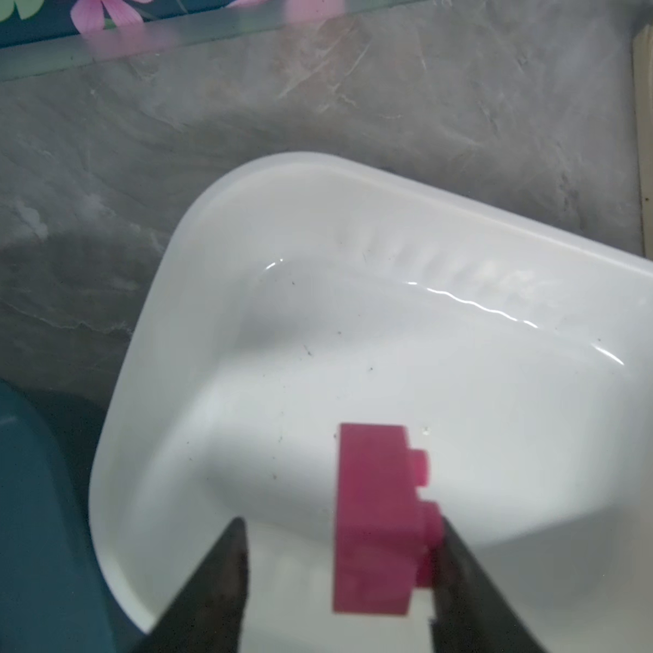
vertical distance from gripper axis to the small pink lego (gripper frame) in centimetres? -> 2cm up in the tool frame.
